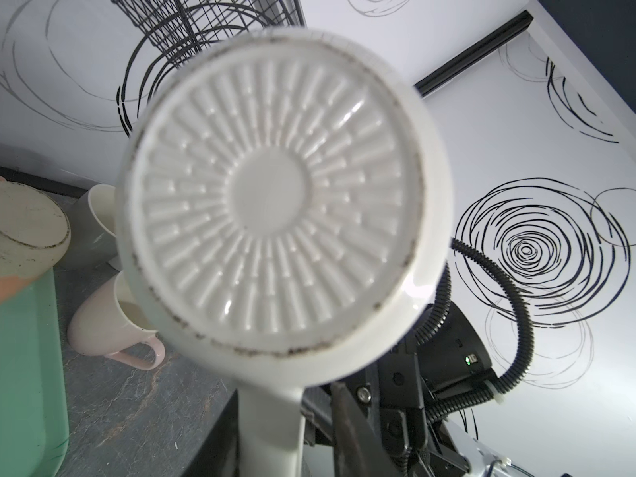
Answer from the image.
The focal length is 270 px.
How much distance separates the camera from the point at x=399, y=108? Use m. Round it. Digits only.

0.07

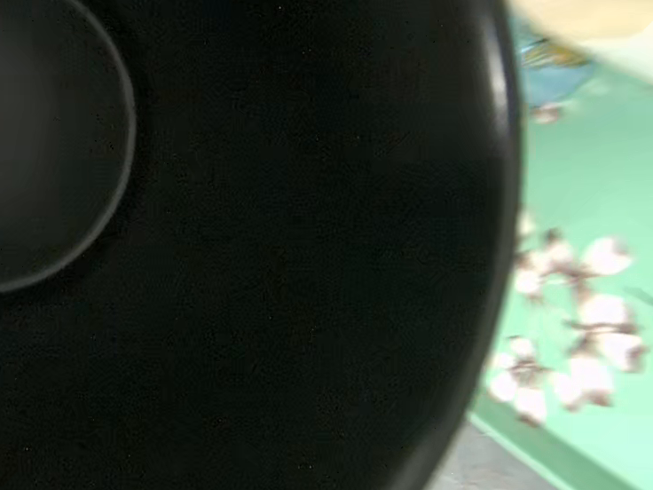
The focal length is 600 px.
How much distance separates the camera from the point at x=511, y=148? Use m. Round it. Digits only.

0.08

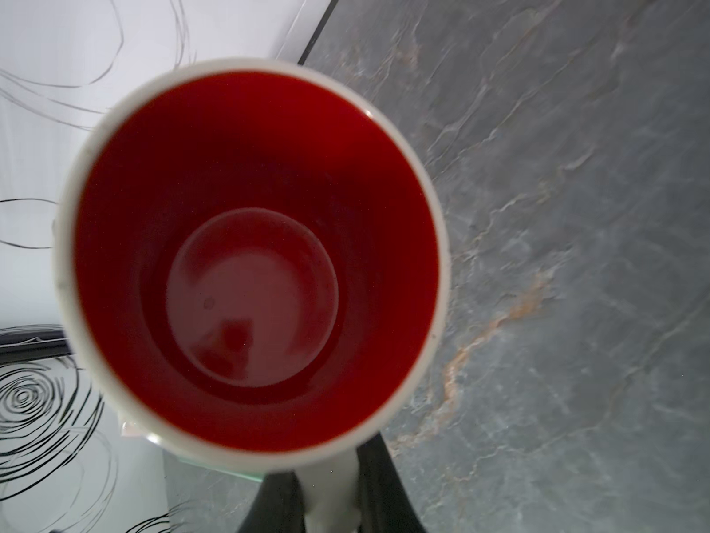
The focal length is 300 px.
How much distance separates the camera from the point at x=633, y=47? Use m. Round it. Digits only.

0.13

